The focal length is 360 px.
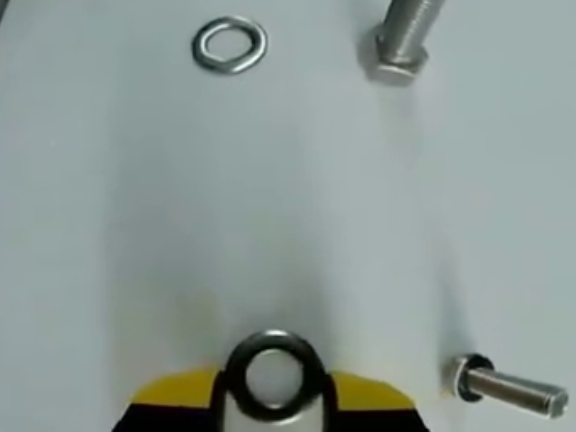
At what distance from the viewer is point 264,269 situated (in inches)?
5.08

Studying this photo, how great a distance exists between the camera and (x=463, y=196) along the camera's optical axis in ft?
0.464

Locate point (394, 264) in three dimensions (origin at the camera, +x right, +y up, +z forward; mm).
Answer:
(41, -18, 133)

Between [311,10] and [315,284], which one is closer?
[315,284]

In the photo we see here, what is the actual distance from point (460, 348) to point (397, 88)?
116mm

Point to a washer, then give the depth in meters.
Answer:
(274,377), 0.120 meters

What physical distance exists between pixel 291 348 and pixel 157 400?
0.184ft

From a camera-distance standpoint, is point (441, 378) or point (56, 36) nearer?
point (441, 378)

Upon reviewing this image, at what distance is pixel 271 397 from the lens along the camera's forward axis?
0.118 meters

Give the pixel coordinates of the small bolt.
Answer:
[509, 390]

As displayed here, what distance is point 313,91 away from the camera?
0.148 metres

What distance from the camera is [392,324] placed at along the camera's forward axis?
12.7 centimetres

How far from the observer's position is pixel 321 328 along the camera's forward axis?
0.125 m

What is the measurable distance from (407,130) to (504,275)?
3.00 inches

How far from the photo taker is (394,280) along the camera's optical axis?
131 millimetres

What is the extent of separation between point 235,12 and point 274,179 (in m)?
0.093

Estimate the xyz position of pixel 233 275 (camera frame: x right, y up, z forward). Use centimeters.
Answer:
(-1.9, -2.2, 12.8)

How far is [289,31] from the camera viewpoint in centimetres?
15.7

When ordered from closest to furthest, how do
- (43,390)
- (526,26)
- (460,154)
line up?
(43,390) < (460,154) < (526,26)
